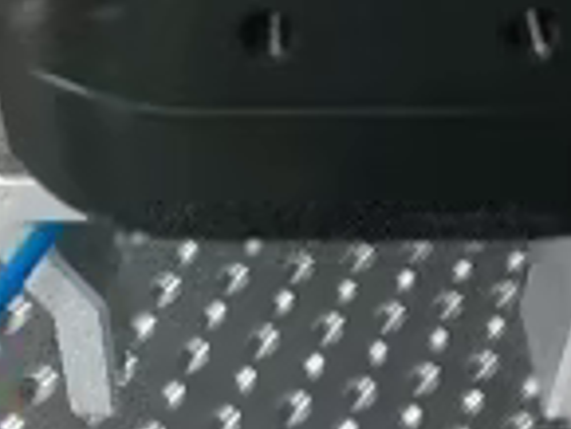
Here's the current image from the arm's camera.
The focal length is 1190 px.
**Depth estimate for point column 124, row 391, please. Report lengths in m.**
Estimated at 0.277 meters.

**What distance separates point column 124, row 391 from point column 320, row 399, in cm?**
Roughly 5.0 centimeters in a straight line.

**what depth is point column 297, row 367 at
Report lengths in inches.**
Somewhere near 11.8 inches.

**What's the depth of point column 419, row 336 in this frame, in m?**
Estimated at 0.319 meters.

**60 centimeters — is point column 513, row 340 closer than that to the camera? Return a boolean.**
True

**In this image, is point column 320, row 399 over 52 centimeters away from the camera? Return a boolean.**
False

